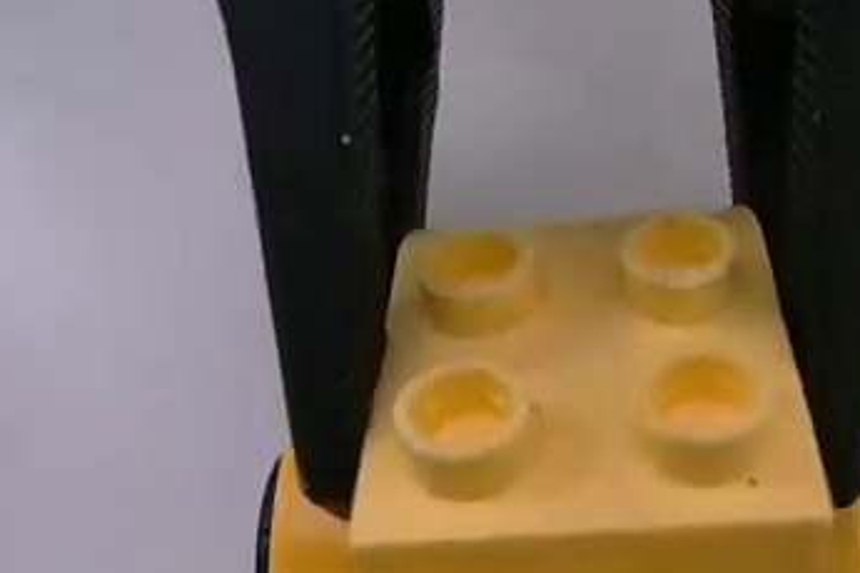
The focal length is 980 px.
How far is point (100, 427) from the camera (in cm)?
14.2
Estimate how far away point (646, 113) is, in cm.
19.6
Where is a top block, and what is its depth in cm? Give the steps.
Location: (592, 424)
Edge pixels: (367, 440), (807, 416)
Size in the image = √((807 - 367)² + (440 - 416)²) = 441 px
True size ≈ 3.3 cm
Distance = focal length × true size / size in the image = 980 × 3.3 / 441 = 7.3 cm
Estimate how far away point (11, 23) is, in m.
0.23
